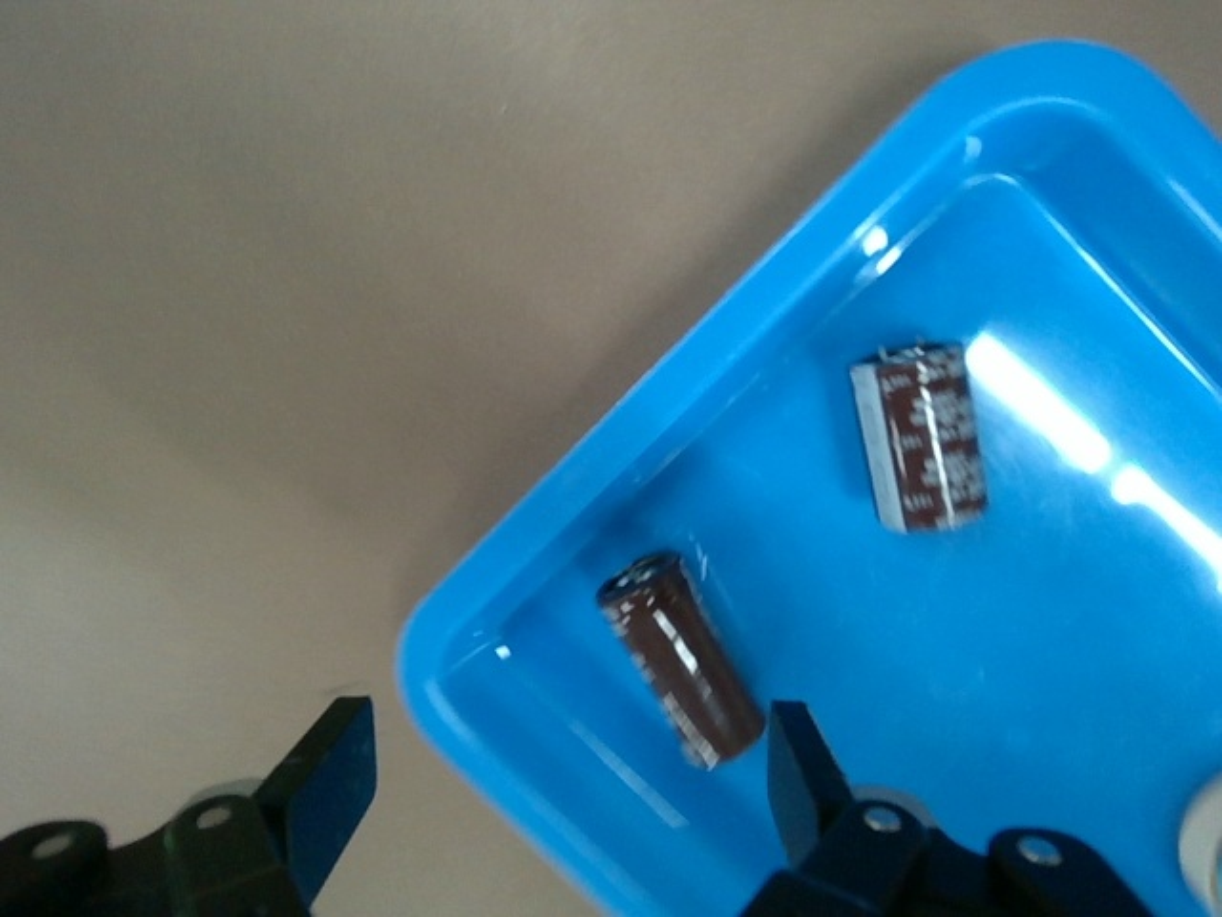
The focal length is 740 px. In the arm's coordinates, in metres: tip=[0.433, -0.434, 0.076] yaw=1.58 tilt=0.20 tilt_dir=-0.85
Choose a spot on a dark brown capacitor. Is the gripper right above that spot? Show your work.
Dark brown capacitor: pixel (652, 606)
Going straight down, the gripper lands at: (611, 637)
Offset right in the image ≈ 0.012 m
Offset up in the image ≈ 0.011 m
Image right, in the arm's axes = (cos(yaw), sin(yaw)) = (cos(1.58), sin(1.58)) = (-0.009, 1.000)
Image up, in the arm's axes = (-sin(yaw), cos(yaw)) = (-1.000, -0.009)
Move = offset right × image right + offset up × image up = 0.012 × (-0.009, 1.000) + 0.011 × (-1.000, -0.009) = (-0.011, 0.012) m
New position = tip + move = (0.433, -0.434) + (-0.011, 0.012) = (0.422, -0.422) m
Distance to move = √((-0.011)² + 0.012²) = 0.016 m
Lined up (within 0.02 m)? 0.016 < 0.02, so yes
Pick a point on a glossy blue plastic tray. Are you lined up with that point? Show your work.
Glossy blue plastic tray: pixel (1016, 669)
Going straight down, the gripper lands at: (611, 637)
Offset right in the image ≈ 0.123 m
Offset up in the image ≈ -0.017 m
Image right, in the arm's axes = (cos(yaw), sin(yaw)) = (cos(1.58), sin(1.58)) = (-0.009, 1.000)
Image up, in the arm's axes = (-sin(yaw), cos(yaw)) = (-1.000, -0.009)
Move = offset right × image right + offset up × image up = 0.123 × (-0.009, 1.000) + (-0.017) × (-1.000, -0.009) = (0.016, 0.123) m
New position = tip + move = (0.433, -0.434) + (0.016, 0.123) = (0.449, -0.311) m
Distance to move = √(0.016² + 0.123²) = 0.124 m
Lined up (within 0.02 m)? 0.124 ≥ 0.02, so no
